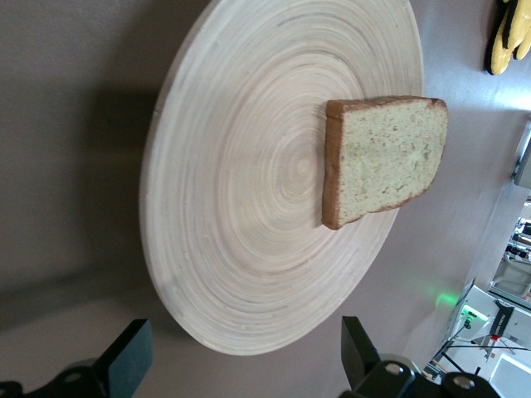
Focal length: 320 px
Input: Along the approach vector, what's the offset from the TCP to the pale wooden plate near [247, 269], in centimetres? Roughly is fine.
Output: 9 centimetres
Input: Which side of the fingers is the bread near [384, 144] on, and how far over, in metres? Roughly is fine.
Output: 0.12 metres right
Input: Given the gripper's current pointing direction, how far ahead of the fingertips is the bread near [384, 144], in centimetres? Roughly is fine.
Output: 14 centimetres
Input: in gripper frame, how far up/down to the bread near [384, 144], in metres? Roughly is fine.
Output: 0.10 metres up
